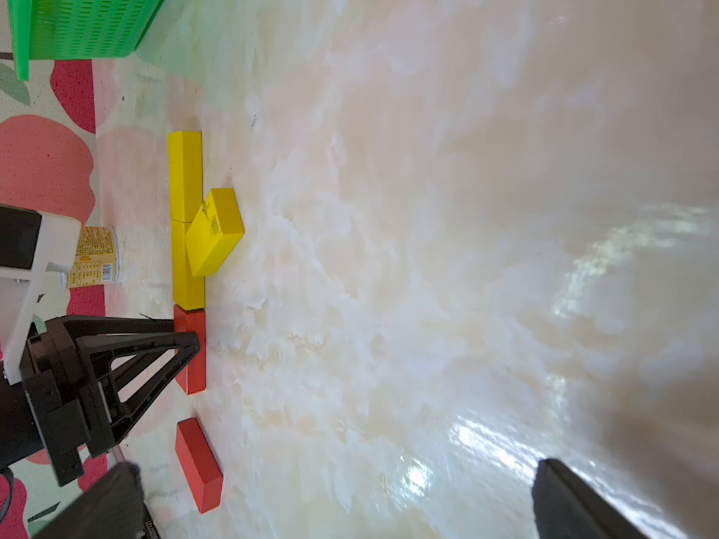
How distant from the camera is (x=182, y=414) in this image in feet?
1.201

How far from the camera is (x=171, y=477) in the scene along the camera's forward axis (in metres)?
0.412

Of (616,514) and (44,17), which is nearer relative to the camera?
(616,514)

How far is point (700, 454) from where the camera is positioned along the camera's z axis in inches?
3.75

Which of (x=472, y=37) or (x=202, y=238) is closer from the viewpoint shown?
(x=472, y=37)

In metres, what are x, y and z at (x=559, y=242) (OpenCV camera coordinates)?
(0.052, -0.007, 0.112)

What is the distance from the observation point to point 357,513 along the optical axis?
7.27 inches

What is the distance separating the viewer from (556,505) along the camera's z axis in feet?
0.300

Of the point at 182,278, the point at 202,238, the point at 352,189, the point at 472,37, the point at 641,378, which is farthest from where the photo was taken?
the point at 182,278

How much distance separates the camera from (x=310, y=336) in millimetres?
201

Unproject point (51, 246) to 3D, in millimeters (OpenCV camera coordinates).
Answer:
(-161, -11, 200)

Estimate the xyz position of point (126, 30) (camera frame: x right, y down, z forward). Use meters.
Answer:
(-0.208, -0.198, 0.342)

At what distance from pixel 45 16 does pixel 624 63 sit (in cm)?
35.2

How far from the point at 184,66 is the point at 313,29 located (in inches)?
6.76

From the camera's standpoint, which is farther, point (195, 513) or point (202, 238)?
point (195, 513)

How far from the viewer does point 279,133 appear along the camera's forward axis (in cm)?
20.8

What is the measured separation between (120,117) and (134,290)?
197 millimetres

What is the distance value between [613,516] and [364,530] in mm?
128

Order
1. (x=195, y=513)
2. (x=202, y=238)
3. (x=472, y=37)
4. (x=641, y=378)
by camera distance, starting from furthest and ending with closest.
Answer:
1. (x=195, y=513)
2. (x=202, y=238)
3. (x=472, y=37)
4. (x=641, y=378)

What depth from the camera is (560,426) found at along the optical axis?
0.116 meters

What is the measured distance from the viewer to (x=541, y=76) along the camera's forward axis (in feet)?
0.366

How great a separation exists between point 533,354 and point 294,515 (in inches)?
6.74

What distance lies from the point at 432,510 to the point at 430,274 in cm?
7.9
